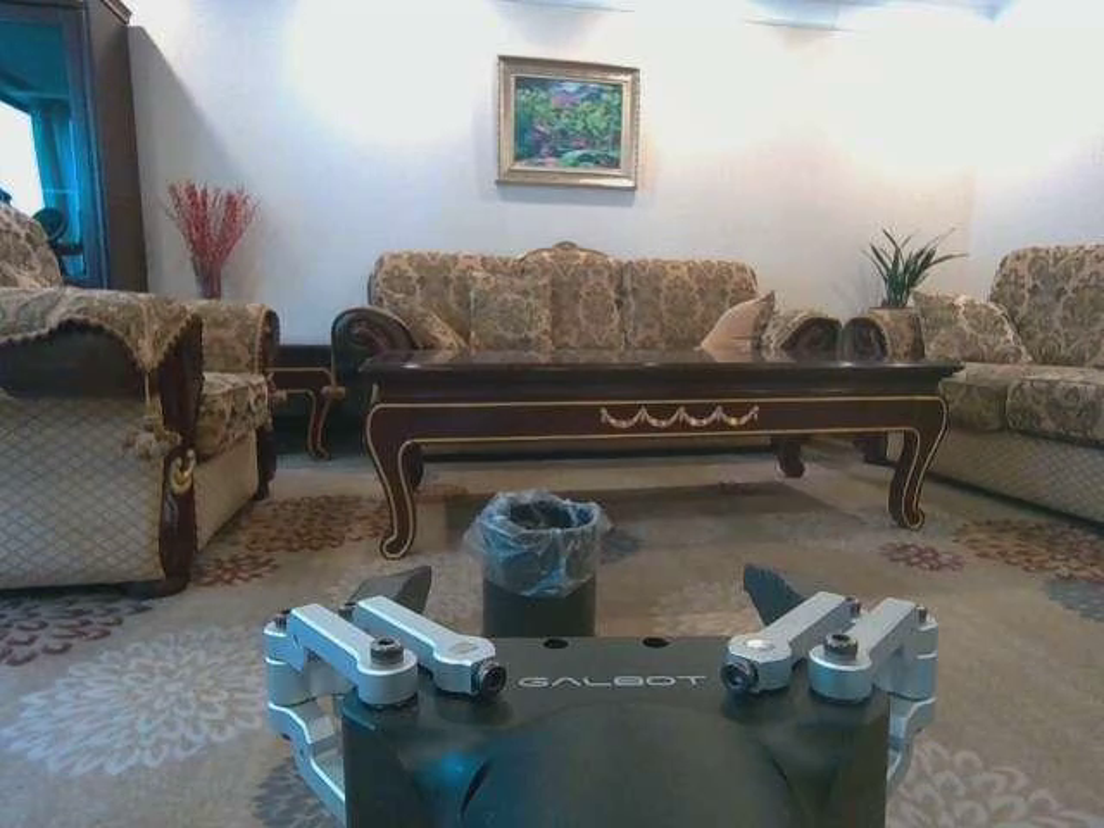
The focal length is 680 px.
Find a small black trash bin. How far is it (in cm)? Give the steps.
Position in the image: (535, 542)
Opposite edges: (482, 564), (597, 564)
Size in the image = 597 − 482 = 115 px
True size ≈ 21.1 cm
Depth = focal length × true size ÷ size in the image = 680 × 21.1 ÷ 115 = 124.8 cm
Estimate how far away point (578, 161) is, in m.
3.795
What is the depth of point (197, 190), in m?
3.275
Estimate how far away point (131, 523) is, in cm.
146.0
